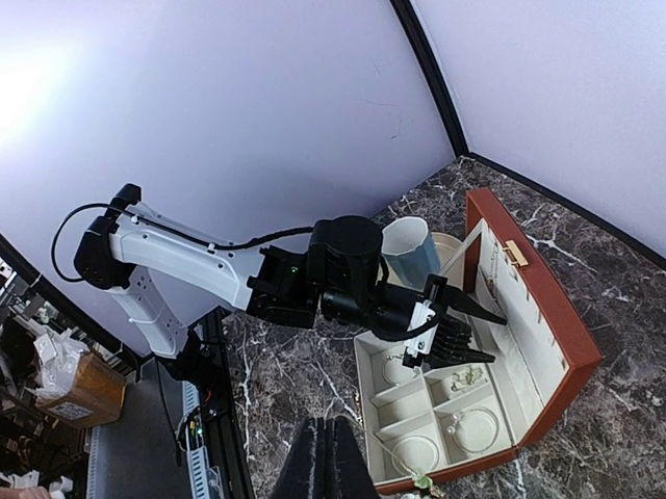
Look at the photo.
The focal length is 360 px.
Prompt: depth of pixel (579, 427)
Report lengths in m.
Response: 0.311 m

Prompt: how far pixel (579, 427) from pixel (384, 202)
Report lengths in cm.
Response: 66.3 cm

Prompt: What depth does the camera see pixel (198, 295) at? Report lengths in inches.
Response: 32.8 in

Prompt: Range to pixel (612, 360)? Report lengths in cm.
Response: 33.7 cm

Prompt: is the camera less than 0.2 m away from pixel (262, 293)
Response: No

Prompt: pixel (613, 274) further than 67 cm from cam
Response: No

